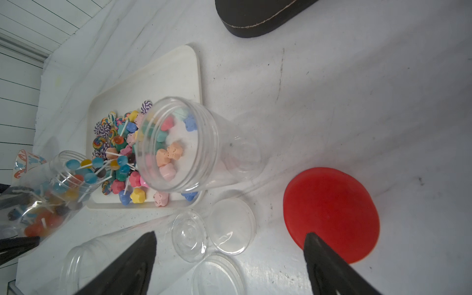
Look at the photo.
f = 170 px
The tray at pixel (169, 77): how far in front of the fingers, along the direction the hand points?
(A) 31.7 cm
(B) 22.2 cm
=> B
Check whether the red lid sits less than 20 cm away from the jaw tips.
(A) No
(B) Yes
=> B
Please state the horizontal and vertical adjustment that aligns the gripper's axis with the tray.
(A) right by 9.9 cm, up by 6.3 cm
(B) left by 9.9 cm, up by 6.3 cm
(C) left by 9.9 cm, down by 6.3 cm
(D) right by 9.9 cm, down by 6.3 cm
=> B
